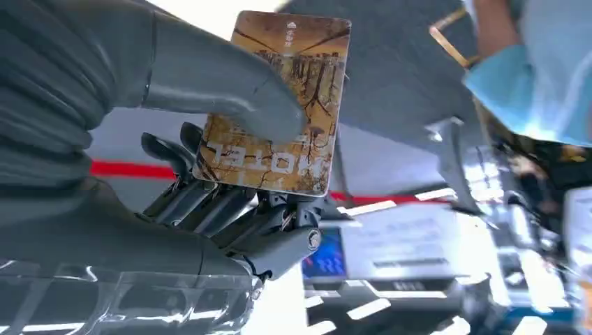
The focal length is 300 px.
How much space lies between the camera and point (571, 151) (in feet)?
4.801

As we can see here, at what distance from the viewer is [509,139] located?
1720 mm

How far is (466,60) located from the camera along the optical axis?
2.122 m
